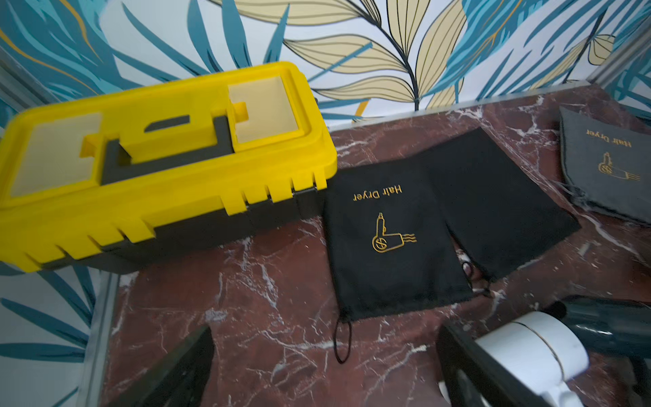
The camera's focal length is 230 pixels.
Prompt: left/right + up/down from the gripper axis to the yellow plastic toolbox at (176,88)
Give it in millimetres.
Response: left by 184; up by 79

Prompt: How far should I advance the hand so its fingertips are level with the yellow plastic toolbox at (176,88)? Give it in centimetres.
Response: 25.0

